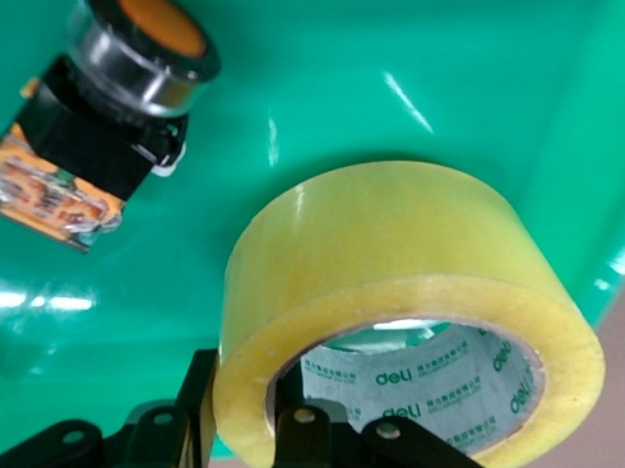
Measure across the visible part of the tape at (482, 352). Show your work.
True size ≈ 9.4 cm
Edge pixels: (223, 315), (583, 318)
Apparent size = sqrt((583 - 223)^2 + (318 - 315)^2) = 360 px
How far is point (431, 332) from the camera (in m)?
0.20
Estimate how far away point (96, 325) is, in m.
0.20
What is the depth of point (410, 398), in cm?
17.8
